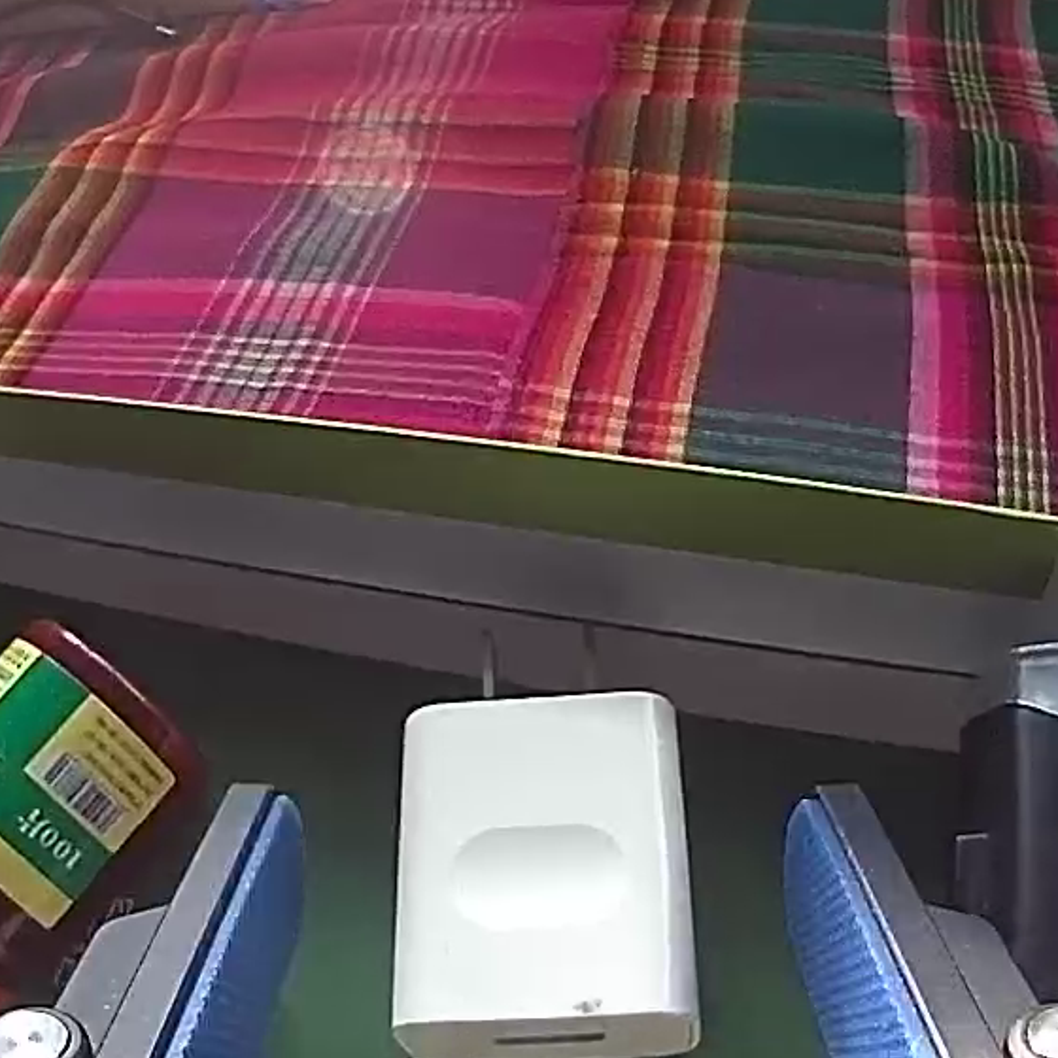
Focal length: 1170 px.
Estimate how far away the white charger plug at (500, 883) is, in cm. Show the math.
True size ~ 3.2 cm
Endpoints: (398, 891), (688, 870)
Size in the image = sqrt((688 - 398)**2 + (891 - 870)**2) = 291 px
Distance = focal length * true size / size in the image = 1170 * 3.2 / 291 = 12.9 cm
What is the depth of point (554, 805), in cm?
12.6
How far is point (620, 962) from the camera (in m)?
0.11
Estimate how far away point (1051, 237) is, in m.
0.21
